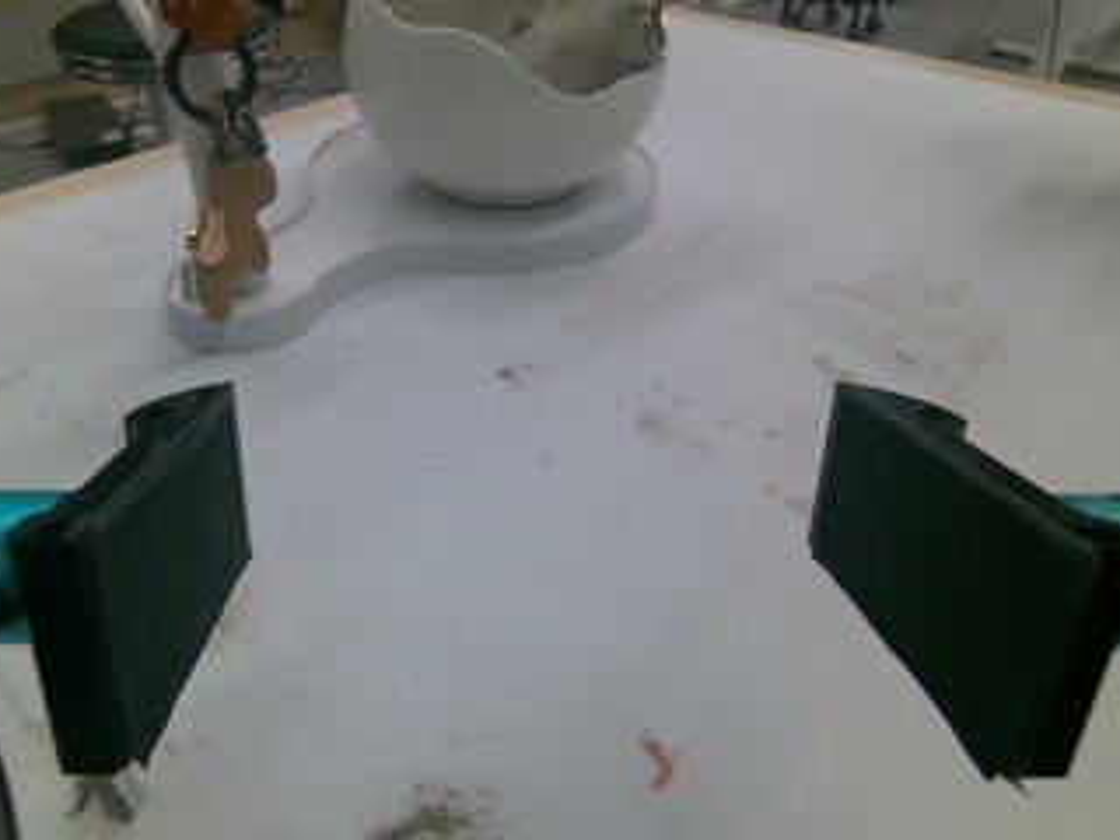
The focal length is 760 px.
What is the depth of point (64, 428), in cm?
24.0
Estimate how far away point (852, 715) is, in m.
0.17
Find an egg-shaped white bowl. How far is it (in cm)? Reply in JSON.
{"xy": [505, 89], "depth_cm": 27.5}
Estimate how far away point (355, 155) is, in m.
0.38
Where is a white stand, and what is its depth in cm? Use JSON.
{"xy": [362, 225], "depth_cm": 32.1}
